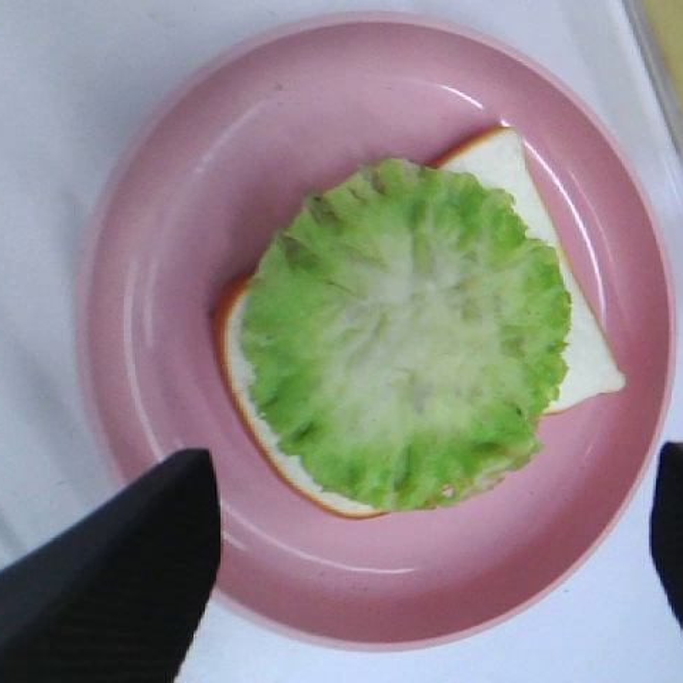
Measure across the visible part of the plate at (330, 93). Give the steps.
Actual size ≈ 21.0 cm
Edge pixels: (183, 87), (581, 560)
Apparent size = √((581 − 183)² + (560 − 87)²) = 618 px
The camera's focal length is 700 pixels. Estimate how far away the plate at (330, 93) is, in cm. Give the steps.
Distance = focal length × actual size ÷ apparent size = 700 × 21.0 ÷ 618 = 23.8 cm
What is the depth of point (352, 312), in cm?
22.9
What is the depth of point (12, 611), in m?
0.072
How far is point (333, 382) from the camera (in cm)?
22.7
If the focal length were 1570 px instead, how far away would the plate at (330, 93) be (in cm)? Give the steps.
Distance = focal length × actual size ÷ apparent size = 1570 × 21.0 ÷ 618 = 53.3 cm
